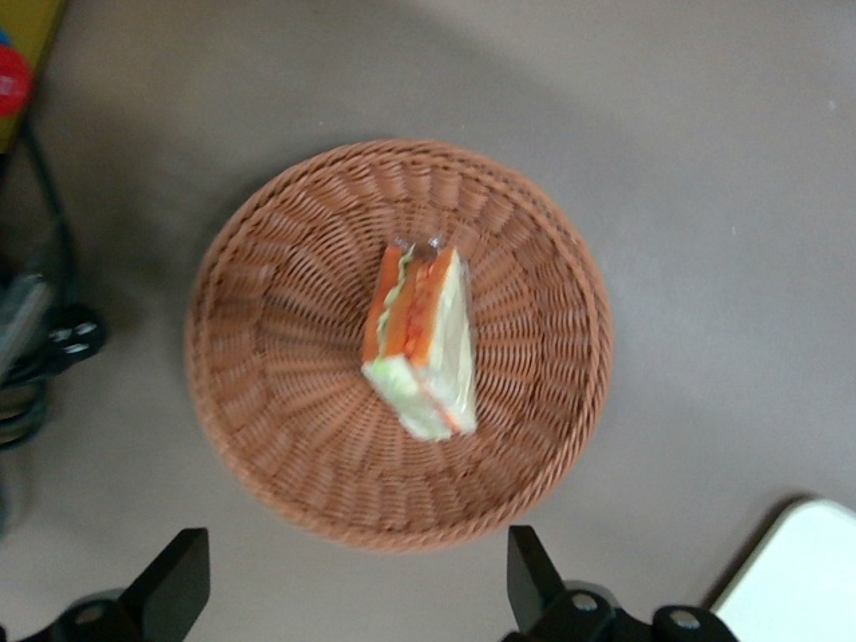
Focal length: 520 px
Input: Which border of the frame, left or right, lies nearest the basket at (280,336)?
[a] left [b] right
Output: a
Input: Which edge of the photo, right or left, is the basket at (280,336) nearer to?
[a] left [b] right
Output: a
